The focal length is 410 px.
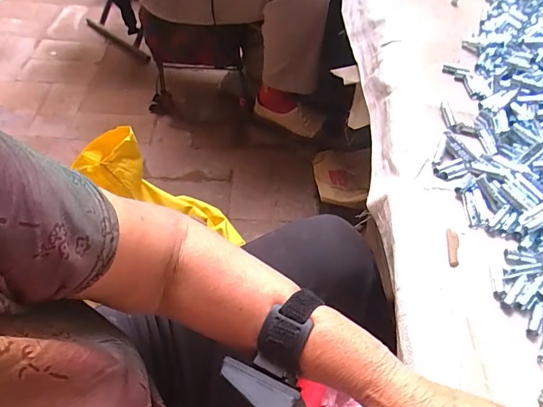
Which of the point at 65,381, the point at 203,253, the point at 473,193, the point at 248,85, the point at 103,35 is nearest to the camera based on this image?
the point at 65,381

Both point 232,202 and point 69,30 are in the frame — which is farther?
point 69,30

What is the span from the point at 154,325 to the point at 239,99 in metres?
0.864

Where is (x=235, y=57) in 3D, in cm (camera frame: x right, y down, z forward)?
(-9.4, -38.6, 107.4)

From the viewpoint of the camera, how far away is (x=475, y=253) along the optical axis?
0.415 metres

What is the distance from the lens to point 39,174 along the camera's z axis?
0.234 meters

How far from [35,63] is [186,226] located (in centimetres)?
123.5

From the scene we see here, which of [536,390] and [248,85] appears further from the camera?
[248,85]

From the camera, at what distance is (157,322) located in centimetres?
42.5

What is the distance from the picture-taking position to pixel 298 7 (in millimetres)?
795

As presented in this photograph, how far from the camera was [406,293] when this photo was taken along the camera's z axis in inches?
15.67

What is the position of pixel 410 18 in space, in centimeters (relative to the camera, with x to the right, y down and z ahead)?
(22.9, -30.5, 67.2)

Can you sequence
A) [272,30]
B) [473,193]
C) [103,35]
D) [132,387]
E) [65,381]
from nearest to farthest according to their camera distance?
[65,381] < [132,387] < [473,193] < [272,30] < [103,35]

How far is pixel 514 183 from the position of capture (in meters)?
0.451

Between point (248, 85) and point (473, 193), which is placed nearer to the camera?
point (473, 193)

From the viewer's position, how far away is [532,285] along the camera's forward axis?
15.34 inches

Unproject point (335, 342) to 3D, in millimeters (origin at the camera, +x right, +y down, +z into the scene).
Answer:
(46, 101, 296)

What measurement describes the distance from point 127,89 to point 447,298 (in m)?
1.115

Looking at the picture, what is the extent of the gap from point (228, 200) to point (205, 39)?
41.0 centimetres

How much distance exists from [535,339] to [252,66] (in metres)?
0.910

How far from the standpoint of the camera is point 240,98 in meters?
1.174

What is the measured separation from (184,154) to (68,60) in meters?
0.576

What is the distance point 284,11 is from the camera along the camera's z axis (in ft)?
2.647
